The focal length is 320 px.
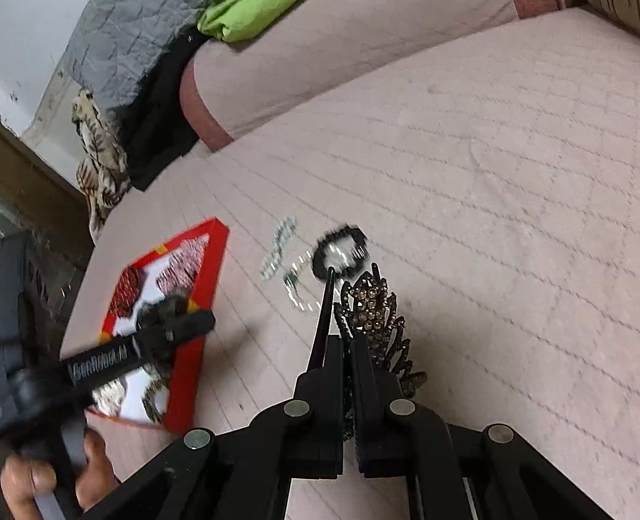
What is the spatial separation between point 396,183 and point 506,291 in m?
0.150

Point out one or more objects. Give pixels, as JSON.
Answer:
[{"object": "rhinestone hair clip", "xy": [377, 323]}]

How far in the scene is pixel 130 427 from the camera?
0.308m

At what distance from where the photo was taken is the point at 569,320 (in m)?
0.143

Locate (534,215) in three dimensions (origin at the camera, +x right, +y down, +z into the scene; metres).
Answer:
(0.154, -0.032, 0.190)

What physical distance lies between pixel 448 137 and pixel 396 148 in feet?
0.188

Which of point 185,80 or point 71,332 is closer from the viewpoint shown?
point 185,80

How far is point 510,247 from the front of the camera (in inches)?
7.54

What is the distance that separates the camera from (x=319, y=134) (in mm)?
415

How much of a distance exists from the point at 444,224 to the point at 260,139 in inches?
15.56

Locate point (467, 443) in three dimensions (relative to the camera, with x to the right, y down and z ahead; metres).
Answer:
(0.036, 0.046, 0.063)

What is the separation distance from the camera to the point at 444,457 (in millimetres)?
57

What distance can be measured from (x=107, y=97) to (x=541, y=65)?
3.133 feet

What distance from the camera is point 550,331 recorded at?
148 mm

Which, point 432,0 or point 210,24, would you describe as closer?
point 432,0

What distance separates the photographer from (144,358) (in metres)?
0.133

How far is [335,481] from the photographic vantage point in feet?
0.561
